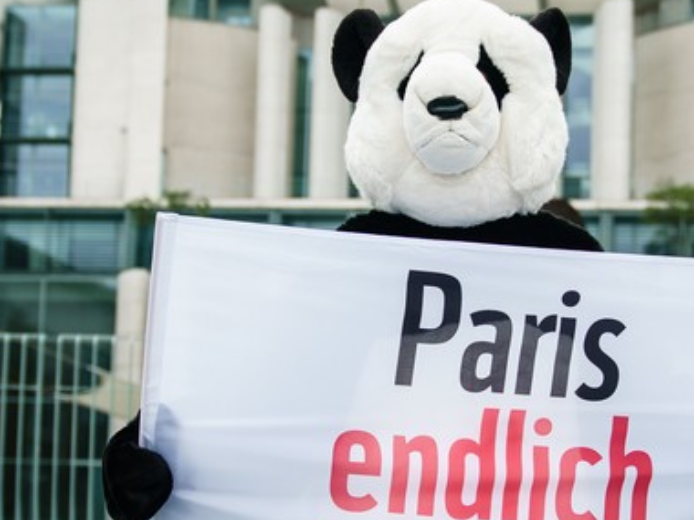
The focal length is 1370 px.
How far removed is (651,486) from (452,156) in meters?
0.76

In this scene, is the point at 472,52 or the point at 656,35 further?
the point at 656,35

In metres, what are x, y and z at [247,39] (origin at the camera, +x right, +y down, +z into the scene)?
(-2.52, -5.66, 36.25)

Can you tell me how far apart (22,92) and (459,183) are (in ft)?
114

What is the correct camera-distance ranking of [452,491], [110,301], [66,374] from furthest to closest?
[110,301]
[66,374]
[452,491]

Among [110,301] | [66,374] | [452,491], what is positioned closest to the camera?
[452,491]

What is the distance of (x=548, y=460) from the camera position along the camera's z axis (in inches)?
103

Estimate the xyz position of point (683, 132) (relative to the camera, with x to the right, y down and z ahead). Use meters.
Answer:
(8.25, -3.14, 33.42)

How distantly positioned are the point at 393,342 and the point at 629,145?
31516 millimetres

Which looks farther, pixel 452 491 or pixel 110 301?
pixel 110 301

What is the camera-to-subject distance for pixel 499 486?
2.60 metres

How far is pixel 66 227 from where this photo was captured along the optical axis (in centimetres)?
3309

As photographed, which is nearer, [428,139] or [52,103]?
[428,139]

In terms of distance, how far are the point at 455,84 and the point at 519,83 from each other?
22 centimetres

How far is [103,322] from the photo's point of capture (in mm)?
31528

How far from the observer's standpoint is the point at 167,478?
8.37ft

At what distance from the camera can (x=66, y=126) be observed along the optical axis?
118 ft

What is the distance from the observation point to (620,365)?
267 cm

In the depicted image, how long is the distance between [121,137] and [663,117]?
13478mm

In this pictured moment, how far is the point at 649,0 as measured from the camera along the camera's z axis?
3686cm

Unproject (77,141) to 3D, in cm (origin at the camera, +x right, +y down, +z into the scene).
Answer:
(-668, -293, 3534)

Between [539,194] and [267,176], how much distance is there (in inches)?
1240

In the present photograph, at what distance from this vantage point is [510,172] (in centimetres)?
283
